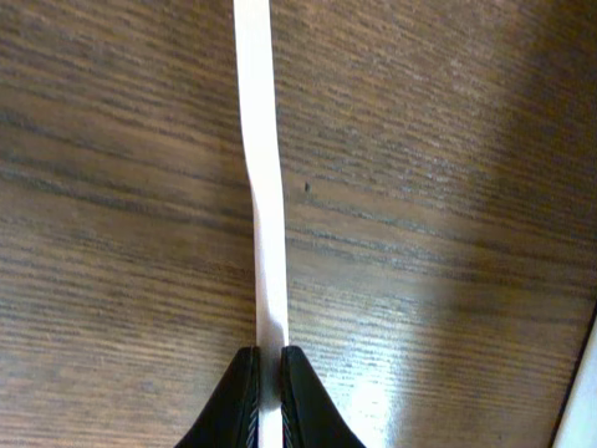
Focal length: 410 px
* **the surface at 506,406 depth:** 0.144 m.
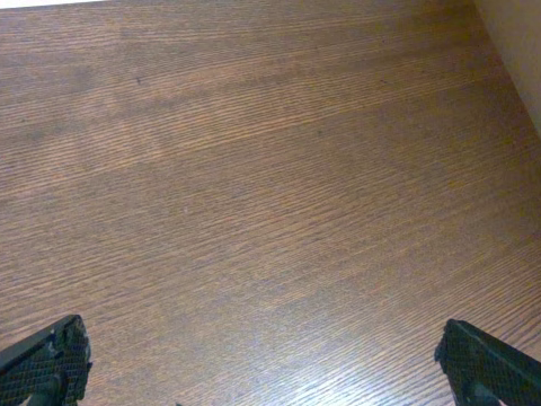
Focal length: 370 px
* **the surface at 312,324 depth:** 0.294 m.
